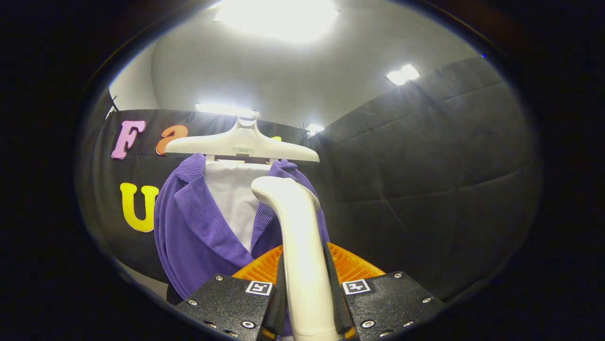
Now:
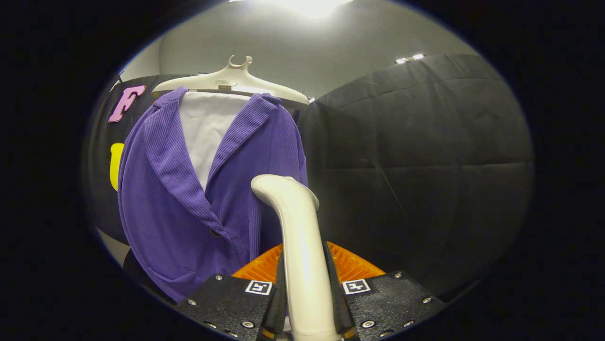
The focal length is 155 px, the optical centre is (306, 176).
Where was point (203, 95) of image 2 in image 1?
[225, 167]
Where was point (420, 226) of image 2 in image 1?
[425, 246]
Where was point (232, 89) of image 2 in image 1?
[250, 156]
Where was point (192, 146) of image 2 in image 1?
[229, 218]
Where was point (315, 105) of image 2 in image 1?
[318, 140]
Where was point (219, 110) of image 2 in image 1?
[244, 182]
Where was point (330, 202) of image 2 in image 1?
[341, 234]
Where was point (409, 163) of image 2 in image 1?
[410, 193]
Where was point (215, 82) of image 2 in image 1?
[232, 149]
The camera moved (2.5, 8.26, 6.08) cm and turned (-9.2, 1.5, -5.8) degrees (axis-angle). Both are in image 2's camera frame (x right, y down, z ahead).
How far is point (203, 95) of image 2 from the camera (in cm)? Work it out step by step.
In image 1: (225, 167)
Lens distortion: too large to triangulate
Depth ≈ 18.8 cm
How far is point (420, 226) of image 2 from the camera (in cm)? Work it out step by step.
In image 1: (425, 246)
Lens distortion: too large to triangulate
Depth ≈ 37.6 cm
